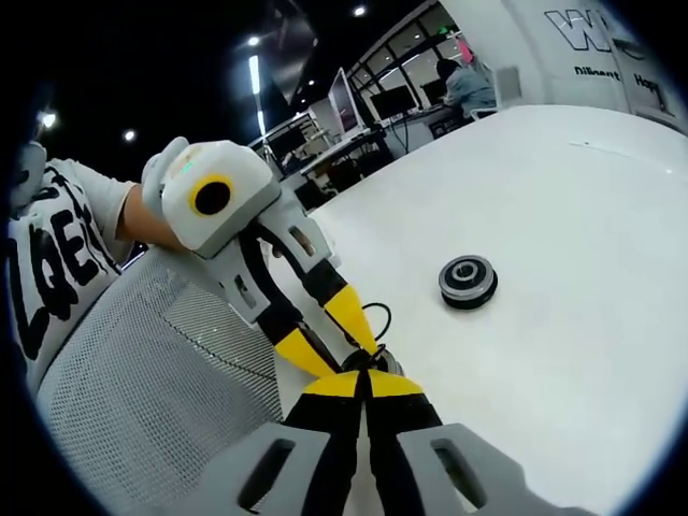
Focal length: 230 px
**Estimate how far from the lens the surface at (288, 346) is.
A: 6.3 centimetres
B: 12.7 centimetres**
B

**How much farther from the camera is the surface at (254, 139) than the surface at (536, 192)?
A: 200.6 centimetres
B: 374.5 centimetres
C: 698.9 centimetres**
B

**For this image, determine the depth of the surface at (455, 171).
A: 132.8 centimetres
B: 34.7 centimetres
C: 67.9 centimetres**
B

